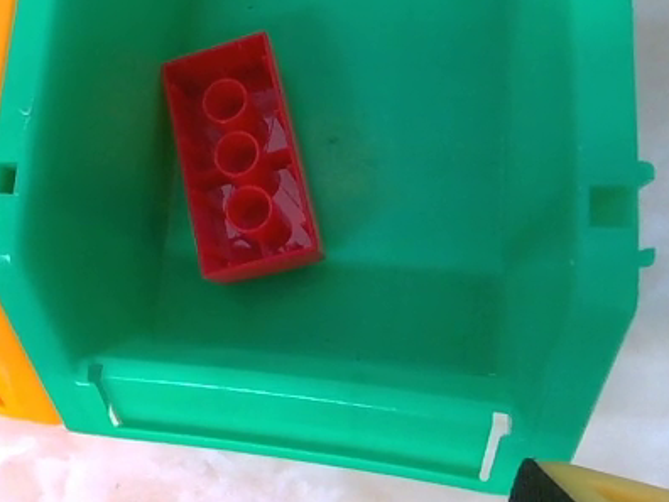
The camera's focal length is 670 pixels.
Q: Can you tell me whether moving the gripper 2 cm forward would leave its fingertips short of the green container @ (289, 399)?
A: Yes.
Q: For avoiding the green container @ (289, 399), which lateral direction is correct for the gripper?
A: Left.
